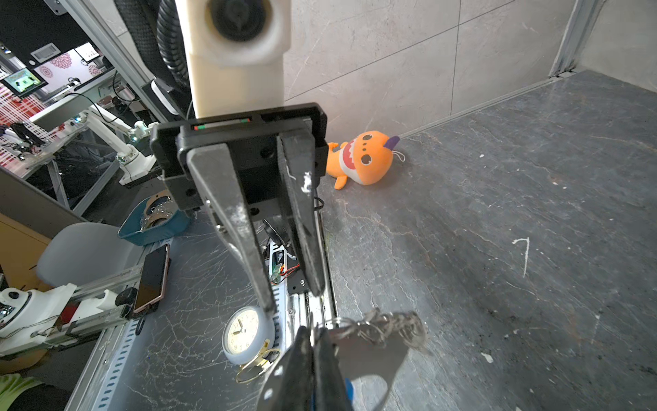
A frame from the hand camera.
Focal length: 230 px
Give the depth of the spot at x=565, y=274 relative to the camera. [cm] Format: JSON
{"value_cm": 32.9}
Give the depth of the spot at x=223, y=356 relative to the camera. [cm] Format: JSON
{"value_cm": 42.4}
Give the depth of the spot at x=543, y=280 relative to the camera. [cm] Format: JSON
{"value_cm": 33.3}
Give the depth of the spot at x=326, y=385 relative to the camera. [cm] Format: JSON
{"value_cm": 6.4}
Give the depth of the spot at x=556, y=338 relative to the camera. [cm] Format: JSON
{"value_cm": 29.3}
Give the depth of the spot at x=572, y=133 relative to the camera. [cm] Format: JSON
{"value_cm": 46.3}
